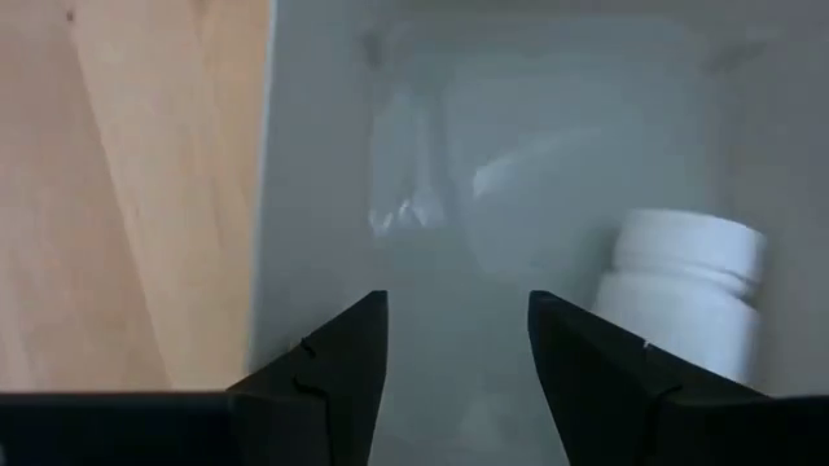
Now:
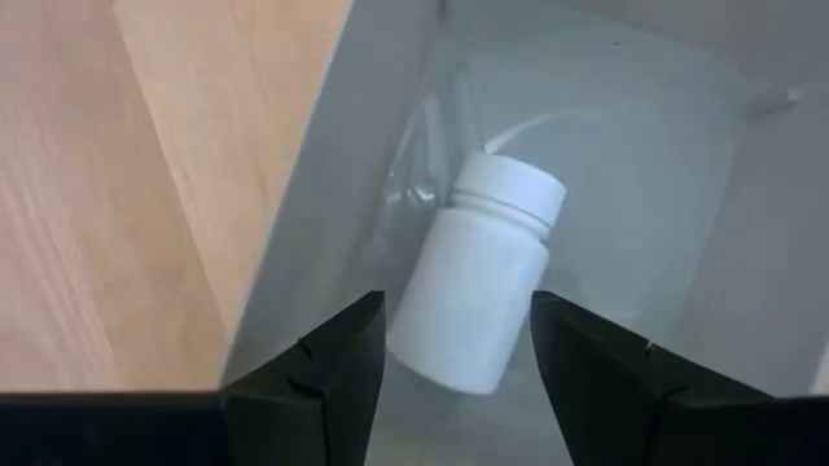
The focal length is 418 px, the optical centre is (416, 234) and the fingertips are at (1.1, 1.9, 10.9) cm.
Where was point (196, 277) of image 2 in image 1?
[141, 328]
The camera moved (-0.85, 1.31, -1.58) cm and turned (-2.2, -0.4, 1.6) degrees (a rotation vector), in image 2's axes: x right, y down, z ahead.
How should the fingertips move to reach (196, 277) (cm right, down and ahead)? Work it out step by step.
In image 1: (141, 328)
Lens distortion: small
Corrected for the turn = (141, 328) rotated by (2.2, 0.4, -1.6) degrees = (150, 318)
Parallax in x = 150 - 196 = -46 px
Pixels from centre = 150 - 416 = -266 px
Depth = (focal length * move right - pixels from centre * move ahead) / parallax = (418 * (-0.85) - (-266) * (-1.58)) / (-46) = (-355.3 - 420.28) / (-46) = -775.58 / (-46) = 16.9 cm
Right of the camera = (x - centre x) * depth / focal length = (196 - 416) * 16.9 / 418 = -8.9 cm
Down from the camera = (y - centre y) * depth / focal length = (277 - 234) * 16.9 / 418 = 1.7 cm
From the fingertips = (right, down, depth) - fingertips = (-8.9, 1.7, 16.9) - (1.1, 1.9, 10.9) = (-10.0, -0.2, 6.0) cm
Between the fingers? no
